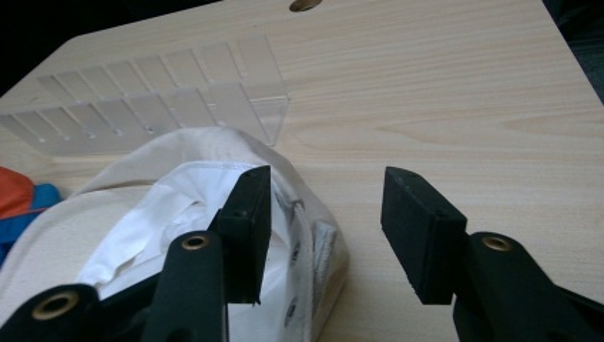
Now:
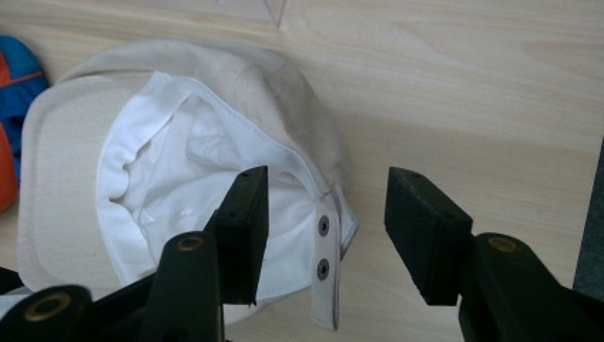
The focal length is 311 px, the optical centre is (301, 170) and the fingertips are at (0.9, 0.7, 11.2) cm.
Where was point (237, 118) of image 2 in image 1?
[219, 168]
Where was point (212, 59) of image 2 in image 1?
[194, 129]
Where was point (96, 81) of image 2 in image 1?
[98, 196]
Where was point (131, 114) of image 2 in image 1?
[123, 230]
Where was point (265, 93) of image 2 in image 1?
[239, 139]
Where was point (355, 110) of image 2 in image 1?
[350, 202]
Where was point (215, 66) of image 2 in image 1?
[198, 133]
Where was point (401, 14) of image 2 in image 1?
[381, 122]
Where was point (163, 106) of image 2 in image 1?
[155, 220]
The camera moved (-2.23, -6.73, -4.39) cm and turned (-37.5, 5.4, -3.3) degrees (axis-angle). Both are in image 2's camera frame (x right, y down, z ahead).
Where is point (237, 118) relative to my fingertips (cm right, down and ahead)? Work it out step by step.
Match in image 1: (219, 168)
Lens distortion: small
With the camera's turn undone = (219, 168) rotated by (37.5, -5.4, 3.3) degrees = (165, -85)
Shift in y = -85 - 118 = -203 px
Pixels from centre = -85 - 170 = -255 px
Depth = (focal length * move down - pixels from centre * move ahead) / shift = (311 * (-6.73) - (-255) * (-4.39)) / (-203) = (-2093.03 - 1119.45) / (-203) = -3212.48 / (-203) = 15.8 cm
Right of the camera = (x - centre x) * depth / focal length = (237 - 301) * 15.8 / 311 = -3.3 cm
Down from the camera = (y - centre y) * depth / focal length = (118 - 170) * 15.8 / 311 = -2.6 cm
From the fingertips = (right, down, depth) - fingertips = (-3.3, -2.6, 15.8) - (0.9, 0.7, 11.2) = (-4.2, -3.3, 4.6) cm
Would the fingertips close on that exact spot? no
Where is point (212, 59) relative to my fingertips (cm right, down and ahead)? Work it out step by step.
Match in image 1: (194, 129)
Lens distortion: small
With the camera's turn undone = (194, 129) rotated by (37.5, -5.4, 3.3) degrees = (116, -164)
Shift in y = -164 - 59 = -223 px
Pixels from centre = -164 - 170 = -334 px
Depth = (focal length * move down - pixels from centre * move ahead) / shift = (311 * (-6.73) - (-334) * (-4.39)) / (-223) = (-2093.03 - 1466.26) / (-223) = -3559.29 / (-223) = 16.0 cm
Right of the camera = (x - centre x) * depth / focal length = (212 - 301) * 16.0 / 311 = -4.6 cm
Down from the camera = (y - centre y) * depth / focal length = (59 - 170) * 16.0 / 311 = -5.7 cm
From the fingertips = (right, down, depth) - fingertips = (-4.6, -5.7, 16.0) - (0.9, 0.7, 11.2) = (-5.5, -6.4, 4.8) cm
Would the fingertips close on that exact spot? no
